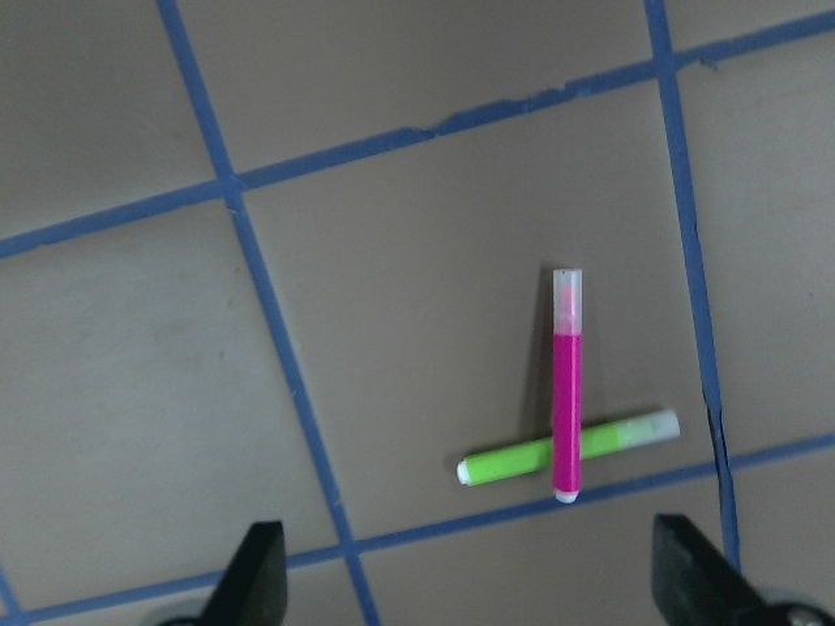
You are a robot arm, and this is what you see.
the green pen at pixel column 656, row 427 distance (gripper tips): 23.4 centimeters
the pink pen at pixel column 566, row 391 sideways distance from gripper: right: 7.0 centimeters
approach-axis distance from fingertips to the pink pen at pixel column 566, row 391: 18.1 centimeters
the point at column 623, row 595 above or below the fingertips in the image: below
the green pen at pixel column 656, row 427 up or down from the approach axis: down
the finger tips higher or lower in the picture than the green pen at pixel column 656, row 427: lower
